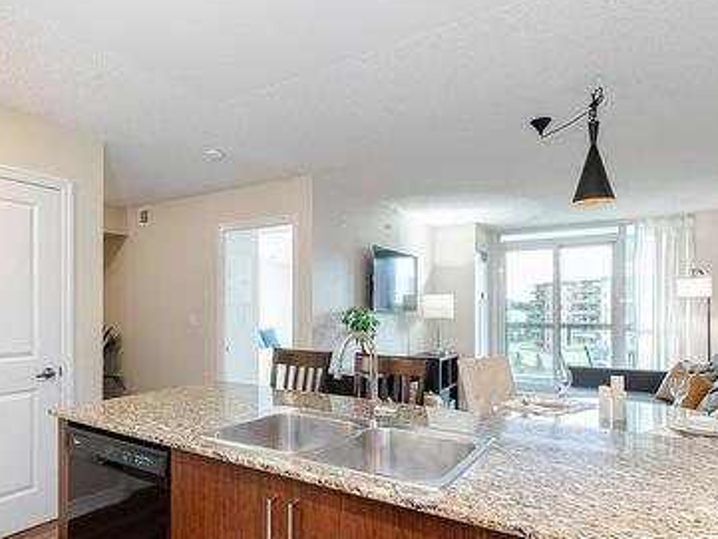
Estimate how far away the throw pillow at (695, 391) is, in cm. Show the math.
Opposite edges: (702, 372), (690, 409)
Actual size: about 29.9 cm
Apparent size = sqrt((702 - 690)^2 + (409 - 372)^2) = 39 px
Focal length: about 490 px
Distance = focal length * actual size / apparent size = 490 * 29.9 / 39 = 375.7 cm
